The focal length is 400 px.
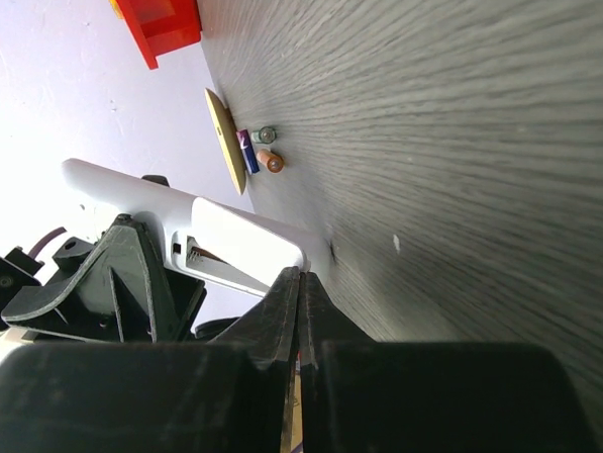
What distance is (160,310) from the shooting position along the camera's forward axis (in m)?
0.202

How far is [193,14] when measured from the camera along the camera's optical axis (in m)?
0.452

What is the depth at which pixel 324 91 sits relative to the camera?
0.125 metres

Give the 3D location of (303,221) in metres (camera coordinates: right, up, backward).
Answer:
(0.001, 0.003, -0.241)

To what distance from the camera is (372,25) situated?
82 mm

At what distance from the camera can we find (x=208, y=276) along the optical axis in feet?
0.635

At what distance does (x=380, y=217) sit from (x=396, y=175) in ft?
0.072

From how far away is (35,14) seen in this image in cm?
58.4

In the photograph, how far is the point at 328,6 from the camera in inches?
3.94

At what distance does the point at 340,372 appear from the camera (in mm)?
33

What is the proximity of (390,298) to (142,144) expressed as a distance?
63.4 cm

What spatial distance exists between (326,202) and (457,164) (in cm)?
10.1

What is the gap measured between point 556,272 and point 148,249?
0.168 meters

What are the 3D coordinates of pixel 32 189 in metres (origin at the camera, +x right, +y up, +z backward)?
(-0.438, 0.060, -0.644)

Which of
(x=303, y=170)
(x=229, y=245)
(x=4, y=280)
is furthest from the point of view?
(x=4, y=280)

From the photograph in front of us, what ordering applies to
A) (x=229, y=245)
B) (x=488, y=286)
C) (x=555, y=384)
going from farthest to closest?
(x=229, y=245)
(x=488, y=286)
(x=555, y=384)

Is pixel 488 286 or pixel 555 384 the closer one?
pixel 555 384

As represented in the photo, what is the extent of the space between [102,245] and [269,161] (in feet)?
0.337

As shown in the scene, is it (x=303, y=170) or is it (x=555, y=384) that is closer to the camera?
(x=555, y=384)

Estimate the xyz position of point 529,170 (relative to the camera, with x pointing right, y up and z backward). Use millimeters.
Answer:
(31, 8, -53)

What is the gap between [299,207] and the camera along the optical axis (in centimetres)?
24.1

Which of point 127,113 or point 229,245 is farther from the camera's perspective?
point 127,113

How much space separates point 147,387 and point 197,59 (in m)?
0.700
